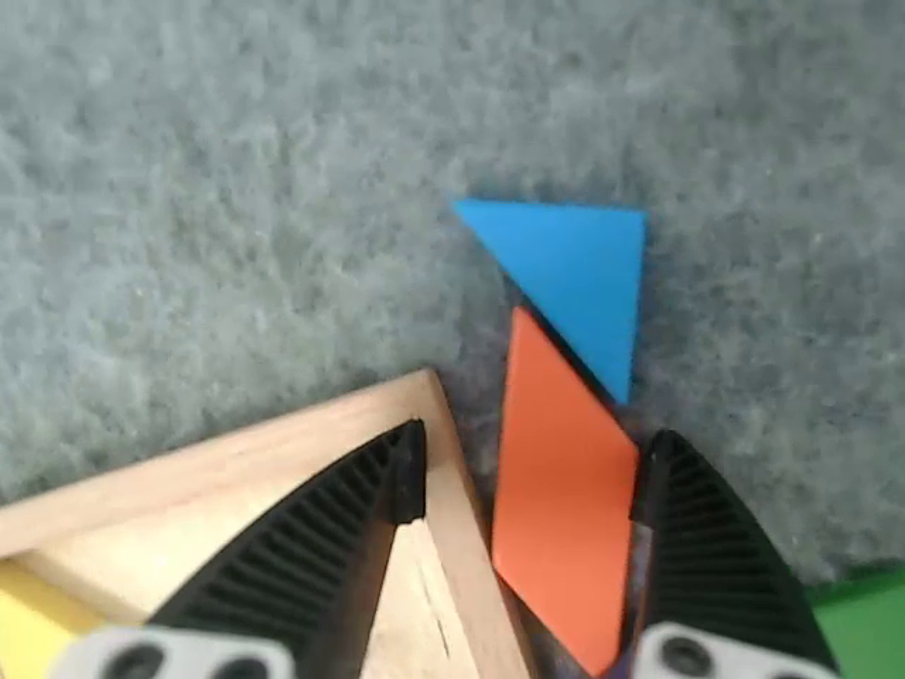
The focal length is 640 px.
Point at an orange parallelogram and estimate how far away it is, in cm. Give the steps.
Position in the image: (564, 495)
Opposite edges: (498, 486), (632, 497)
Span in the image = sqrt((632 - 498)^2 + (497 - 486)^2) = 134 px
True span: about 2.5 cm
Depth = focal length * true span / span in the image = 640 * 2.5 / 134 = 11.9 cm
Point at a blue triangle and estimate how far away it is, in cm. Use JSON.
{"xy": [566, 273], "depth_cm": 11.3}
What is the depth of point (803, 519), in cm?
11.6
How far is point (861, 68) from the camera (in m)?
0.103
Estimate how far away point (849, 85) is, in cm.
10.3
